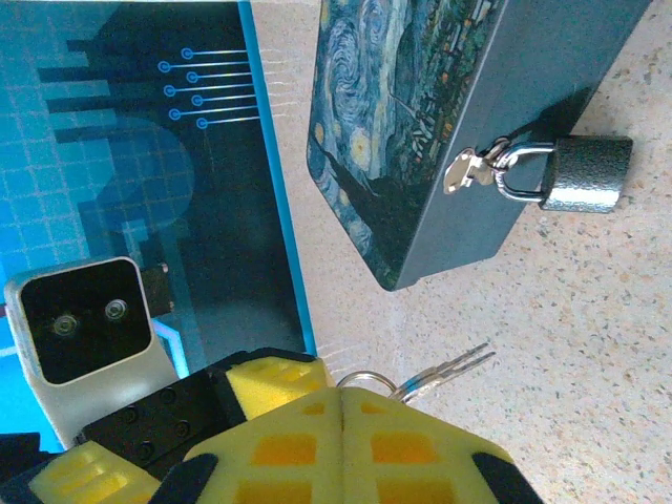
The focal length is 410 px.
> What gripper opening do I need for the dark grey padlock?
around 3.1cm
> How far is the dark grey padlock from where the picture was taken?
around 16.4cm
